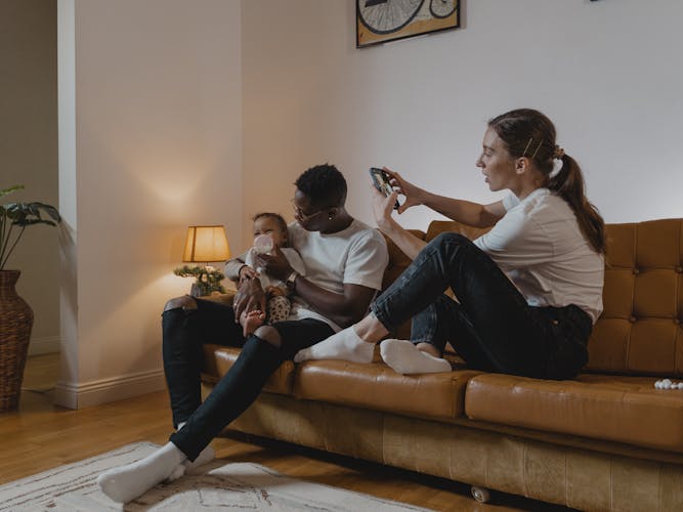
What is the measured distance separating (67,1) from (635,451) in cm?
294

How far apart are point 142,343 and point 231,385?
148 cm

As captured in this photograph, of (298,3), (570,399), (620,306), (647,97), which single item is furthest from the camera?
(298,3)

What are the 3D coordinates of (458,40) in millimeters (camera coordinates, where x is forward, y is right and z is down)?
(3281, 568, -1049)

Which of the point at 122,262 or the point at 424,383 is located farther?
the point at 122,262

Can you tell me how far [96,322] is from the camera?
317cm

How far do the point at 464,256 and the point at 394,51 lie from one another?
1952 millimetres

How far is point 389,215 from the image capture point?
220 cm

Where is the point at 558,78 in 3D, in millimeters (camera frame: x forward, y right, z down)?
(2977, 960, -786)

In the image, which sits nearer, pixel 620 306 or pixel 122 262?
pixel 620 306

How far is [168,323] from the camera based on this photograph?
2.42 metres

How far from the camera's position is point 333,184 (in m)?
2.49

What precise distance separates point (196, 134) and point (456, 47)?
144cm

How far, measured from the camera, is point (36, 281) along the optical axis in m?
4.37

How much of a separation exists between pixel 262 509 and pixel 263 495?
105 millimetres

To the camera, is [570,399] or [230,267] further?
[230,267]

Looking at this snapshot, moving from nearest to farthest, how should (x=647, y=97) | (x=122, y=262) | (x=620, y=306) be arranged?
(x=620, y=306) < (x=647, y=97) < (x=122, y=262)

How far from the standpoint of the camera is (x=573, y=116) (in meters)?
2.94

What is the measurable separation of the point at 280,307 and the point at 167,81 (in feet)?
5.48

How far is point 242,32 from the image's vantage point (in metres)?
3.93

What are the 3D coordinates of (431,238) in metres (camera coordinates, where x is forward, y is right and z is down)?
(2.70, 0.36, -0.07)

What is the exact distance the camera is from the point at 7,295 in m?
2.99

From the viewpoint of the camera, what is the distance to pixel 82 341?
3.11 meters
